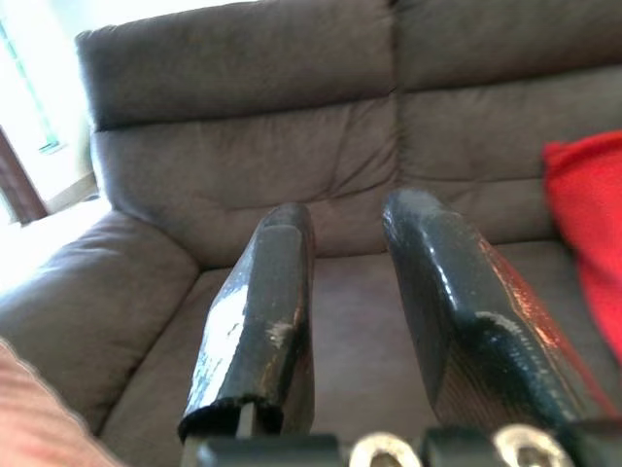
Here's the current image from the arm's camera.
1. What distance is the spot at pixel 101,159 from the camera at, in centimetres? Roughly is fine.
86 cm.
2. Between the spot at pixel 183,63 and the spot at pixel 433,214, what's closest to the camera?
The spot at pixel 433,214.
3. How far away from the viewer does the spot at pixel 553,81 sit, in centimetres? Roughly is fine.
76 cm.
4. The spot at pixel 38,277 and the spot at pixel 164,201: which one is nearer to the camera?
The spot at pixel 38,277.
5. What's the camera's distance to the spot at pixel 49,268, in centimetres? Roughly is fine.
69 cm.
